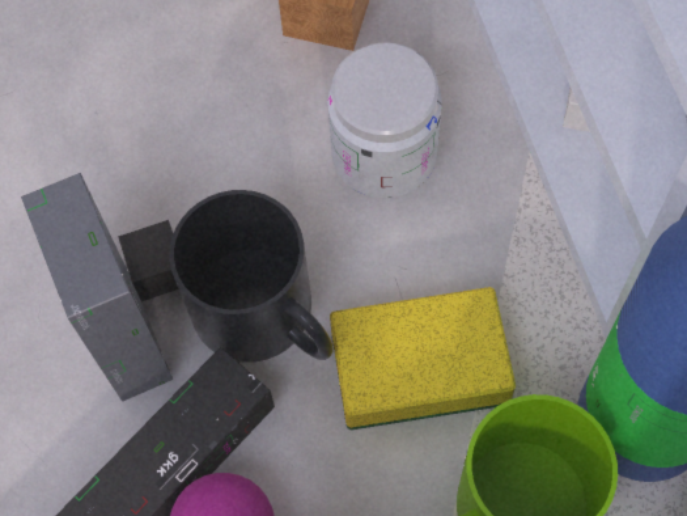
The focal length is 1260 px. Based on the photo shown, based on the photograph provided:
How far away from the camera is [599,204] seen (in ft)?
2.919

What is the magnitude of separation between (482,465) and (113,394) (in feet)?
0.831

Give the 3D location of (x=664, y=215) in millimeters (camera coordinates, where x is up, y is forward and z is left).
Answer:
(23, 686, -173)

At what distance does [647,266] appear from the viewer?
63.6cm

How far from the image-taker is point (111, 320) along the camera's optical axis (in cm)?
73.5

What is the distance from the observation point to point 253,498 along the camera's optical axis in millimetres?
776

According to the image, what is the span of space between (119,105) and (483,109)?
27.3 centimetres

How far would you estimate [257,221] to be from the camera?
2.792ft

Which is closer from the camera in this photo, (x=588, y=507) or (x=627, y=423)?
(x=627, y=423)

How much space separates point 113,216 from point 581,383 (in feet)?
1.154

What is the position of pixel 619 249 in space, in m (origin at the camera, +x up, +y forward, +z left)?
(0.006, 0.876, -0.191)

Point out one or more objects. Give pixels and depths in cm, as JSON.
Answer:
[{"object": "mug", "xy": [531, 479], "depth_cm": 82.7}, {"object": "ball", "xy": [219, 514], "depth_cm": 76.1}, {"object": "sponge", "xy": [422, 358], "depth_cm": 82.6}]

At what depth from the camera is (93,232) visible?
28.63 inches

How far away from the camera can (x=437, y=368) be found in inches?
32.40

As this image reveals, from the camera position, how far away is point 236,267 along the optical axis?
0.891 metres

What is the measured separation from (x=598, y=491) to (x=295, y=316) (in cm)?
21.4
